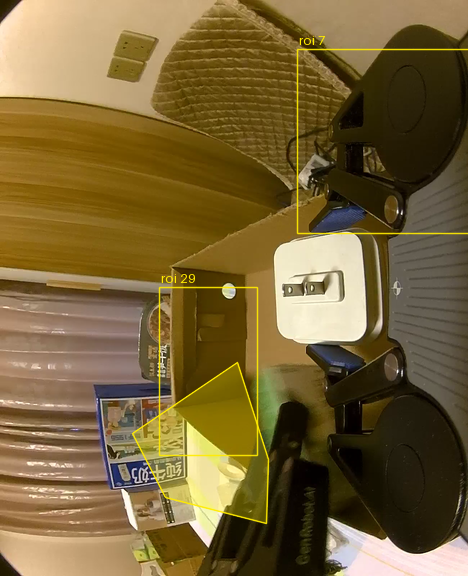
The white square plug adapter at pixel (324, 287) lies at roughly 11.9 centimetres from the camera.
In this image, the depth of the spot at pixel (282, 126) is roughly 60.7 centimetres.
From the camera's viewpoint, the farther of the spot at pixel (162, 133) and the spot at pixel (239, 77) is the spot at pixel (162, 133).
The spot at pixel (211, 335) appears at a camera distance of 39.8 centimetres.
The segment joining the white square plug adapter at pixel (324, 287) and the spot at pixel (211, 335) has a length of 30.1 centimetres.
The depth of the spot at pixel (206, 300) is 40.1 centimetres.
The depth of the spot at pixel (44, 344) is 111.0 centimetres.
